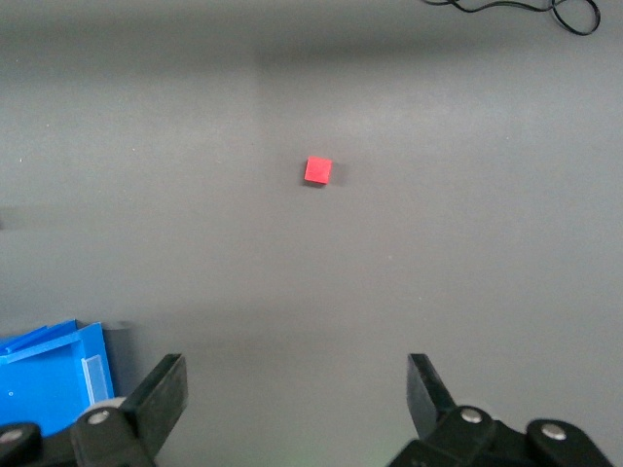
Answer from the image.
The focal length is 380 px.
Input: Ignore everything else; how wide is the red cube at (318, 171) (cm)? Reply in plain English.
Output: The red cube at (318, 171) measures 3.7 cm across.
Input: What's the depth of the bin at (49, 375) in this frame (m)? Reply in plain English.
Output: The bin at (49, 375) has a depth from the camera of 0.671 m.
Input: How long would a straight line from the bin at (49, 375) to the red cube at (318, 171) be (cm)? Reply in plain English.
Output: Straight-line distance, the bin at (49, 375) to the red cube at (318, 171): 60.4 cm.
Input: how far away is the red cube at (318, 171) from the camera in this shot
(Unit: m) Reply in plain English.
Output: From the viewpoint of this photo, the red cube at (318, 171) is 0.576 m away.
